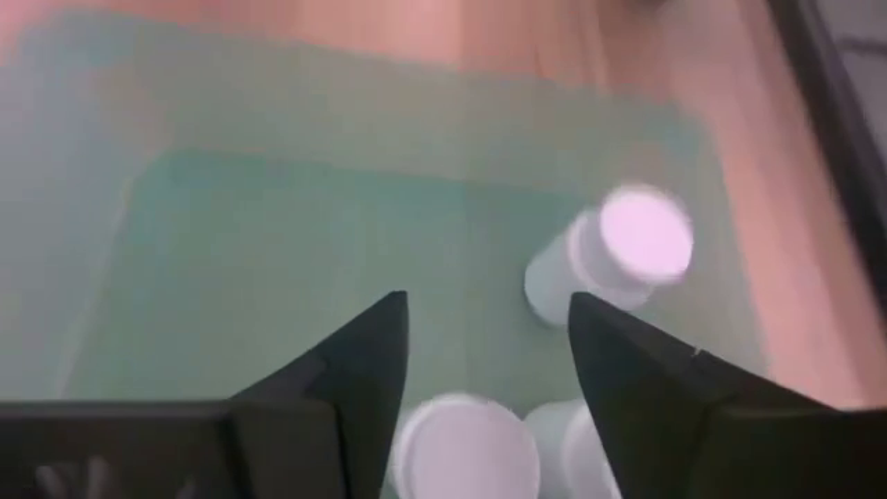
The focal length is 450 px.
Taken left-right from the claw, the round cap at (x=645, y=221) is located 0.058 m right.
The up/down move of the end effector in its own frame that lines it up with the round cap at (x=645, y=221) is 0.011 m up.
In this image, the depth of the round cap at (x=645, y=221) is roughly 0.154 m.
